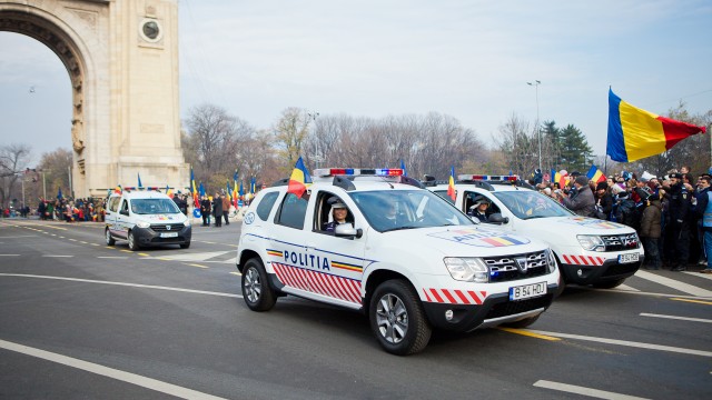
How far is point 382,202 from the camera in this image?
6902 millimetres

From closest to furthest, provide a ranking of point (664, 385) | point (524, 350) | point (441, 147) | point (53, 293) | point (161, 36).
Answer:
1. point (664, 385)
2. point (524, 350)
3. point (53, 293)
4. point (161, 36)
5. point (441, 147)

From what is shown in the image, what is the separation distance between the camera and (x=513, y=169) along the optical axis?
175 feet

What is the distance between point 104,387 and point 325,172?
373 cm

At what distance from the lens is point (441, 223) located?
6797 millimetres

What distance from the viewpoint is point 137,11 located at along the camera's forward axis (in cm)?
4028

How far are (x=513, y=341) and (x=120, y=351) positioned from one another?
4.30m

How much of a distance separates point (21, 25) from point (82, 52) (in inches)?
184

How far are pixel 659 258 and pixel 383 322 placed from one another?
853 centimetres

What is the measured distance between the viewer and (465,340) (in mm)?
6465

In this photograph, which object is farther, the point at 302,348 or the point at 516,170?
the point at 516,170

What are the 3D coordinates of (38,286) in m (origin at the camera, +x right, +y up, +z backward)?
(-6.06, -1.65, -11.05)

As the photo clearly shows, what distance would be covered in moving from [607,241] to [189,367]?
6163 millimetres

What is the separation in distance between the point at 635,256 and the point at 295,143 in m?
71.7

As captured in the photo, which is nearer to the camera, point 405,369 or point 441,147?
point 405,369

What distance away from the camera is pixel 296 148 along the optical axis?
78.4m

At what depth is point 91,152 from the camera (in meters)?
40.4

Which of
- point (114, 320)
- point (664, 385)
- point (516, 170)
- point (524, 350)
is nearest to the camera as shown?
point (664, 385)

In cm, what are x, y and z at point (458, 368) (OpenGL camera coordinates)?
(97, -160, -548)

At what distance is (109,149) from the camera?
4084cm

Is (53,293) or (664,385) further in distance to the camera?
(53,293)

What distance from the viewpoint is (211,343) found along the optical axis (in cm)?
657

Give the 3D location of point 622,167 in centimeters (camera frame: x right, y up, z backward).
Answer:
(2928, 361, -6359)
